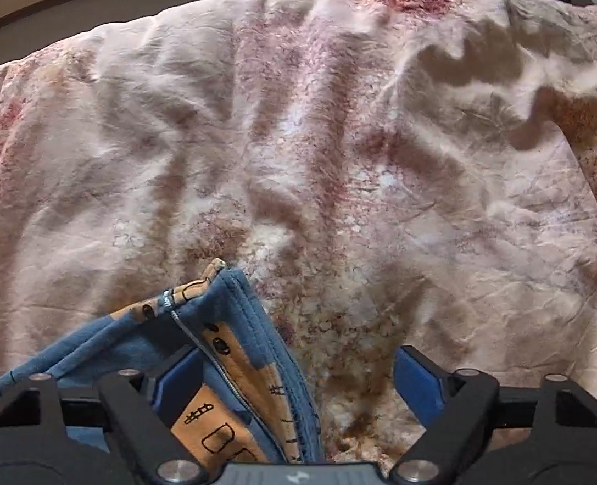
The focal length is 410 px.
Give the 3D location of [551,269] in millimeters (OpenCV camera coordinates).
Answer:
(152, 16, 214)

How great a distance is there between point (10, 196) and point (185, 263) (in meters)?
0.110

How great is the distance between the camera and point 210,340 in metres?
0.179

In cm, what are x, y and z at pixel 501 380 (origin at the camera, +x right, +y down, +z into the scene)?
(11.0, 7.4, 19.5)

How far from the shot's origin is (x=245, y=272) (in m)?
0.202

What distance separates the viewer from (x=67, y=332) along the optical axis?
17.6 cm

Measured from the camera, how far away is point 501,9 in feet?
0.875

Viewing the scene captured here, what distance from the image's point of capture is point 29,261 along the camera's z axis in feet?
0.599

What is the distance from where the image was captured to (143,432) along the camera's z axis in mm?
72

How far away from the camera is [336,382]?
0.631 feet

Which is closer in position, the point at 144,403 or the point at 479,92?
the point at 144,403

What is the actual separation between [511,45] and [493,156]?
0.113 metres

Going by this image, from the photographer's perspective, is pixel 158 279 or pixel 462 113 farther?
pixel 462 113

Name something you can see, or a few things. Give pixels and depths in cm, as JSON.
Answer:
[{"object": "rumpled bedspread", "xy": [350, 137], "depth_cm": 22.2}]

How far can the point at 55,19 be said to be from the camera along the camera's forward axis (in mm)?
1038

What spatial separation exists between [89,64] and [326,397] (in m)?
0.243

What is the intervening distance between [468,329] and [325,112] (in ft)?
0.466

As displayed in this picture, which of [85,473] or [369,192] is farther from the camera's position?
[369,192]
